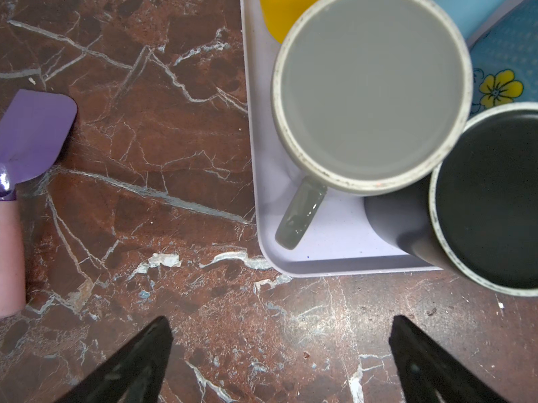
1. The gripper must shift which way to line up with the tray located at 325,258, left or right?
Looks like right.
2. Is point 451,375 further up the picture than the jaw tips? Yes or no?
No.
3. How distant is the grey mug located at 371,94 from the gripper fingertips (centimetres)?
9.7 centimetres, roughly.
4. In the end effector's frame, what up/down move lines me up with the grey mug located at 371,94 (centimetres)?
It's 8.3 centimetres up in the gripper's frame.
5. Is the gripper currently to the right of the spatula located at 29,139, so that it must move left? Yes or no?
yes
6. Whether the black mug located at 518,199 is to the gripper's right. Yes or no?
yes
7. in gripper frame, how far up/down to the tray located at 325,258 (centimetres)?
Go 4.6 centimetres down.
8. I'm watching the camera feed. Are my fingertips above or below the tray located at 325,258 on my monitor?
The fingertips appear below the tray located at 325,258 in the photo.
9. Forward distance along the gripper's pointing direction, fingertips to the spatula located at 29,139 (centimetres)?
Something like 15.1 centimetres.
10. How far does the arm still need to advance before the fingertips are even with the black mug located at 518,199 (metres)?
Something like 0.027 metres.
